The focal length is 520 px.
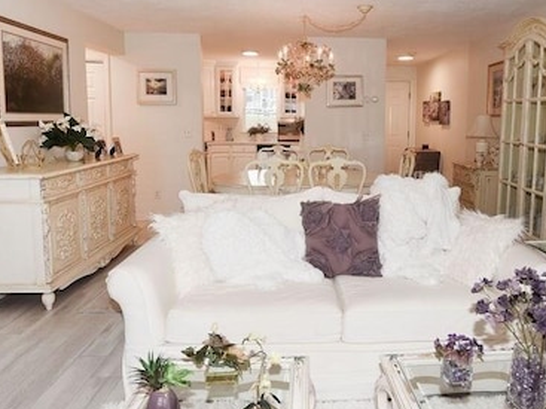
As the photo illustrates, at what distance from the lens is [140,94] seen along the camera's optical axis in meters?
7.03

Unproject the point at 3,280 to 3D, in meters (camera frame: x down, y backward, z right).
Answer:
(0.52, -3.89, -1.82)

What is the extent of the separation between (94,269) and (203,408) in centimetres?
315

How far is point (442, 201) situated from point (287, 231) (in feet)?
2.94

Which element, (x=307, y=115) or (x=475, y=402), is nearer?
(x=475, y=402)

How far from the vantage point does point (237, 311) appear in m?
2.44

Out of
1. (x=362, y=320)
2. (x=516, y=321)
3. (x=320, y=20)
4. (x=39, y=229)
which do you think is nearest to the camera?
(x=516, y=321)

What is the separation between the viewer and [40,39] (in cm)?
475

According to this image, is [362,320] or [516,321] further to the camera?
[362,320]

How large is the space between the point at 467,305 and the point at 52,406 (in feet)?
6.54

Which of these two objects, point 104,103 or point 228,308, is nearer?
point 228,308

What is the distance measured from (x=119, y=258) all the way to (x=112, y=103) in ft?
8.42

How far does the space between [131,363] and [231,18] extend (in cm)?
412

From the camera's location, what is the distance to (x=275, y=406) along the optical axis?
68.0 inches

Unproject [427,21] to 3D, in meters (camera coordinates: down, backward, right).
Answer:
(-1.99, -5.47, 1.68)

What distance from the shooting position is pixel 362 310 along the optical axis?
240 cm

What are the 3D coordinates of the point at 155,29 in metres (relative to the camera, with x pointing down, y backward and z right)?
(-2.12, -6.54, -1.39)

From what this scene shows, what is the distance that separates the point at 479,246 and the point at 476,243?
33mm

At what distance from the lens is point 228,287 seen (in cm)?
270

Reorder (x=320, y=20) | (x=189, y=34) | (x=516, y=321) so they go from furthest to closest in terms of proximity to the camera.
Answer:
(x=189, y=34), (x=320, y=20), (x=516, y=321)

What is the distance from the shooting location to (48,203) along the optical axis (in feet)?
12.6

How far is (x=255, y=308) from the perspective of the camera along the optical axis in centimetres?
245

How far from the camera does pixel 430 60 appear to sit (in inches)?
362
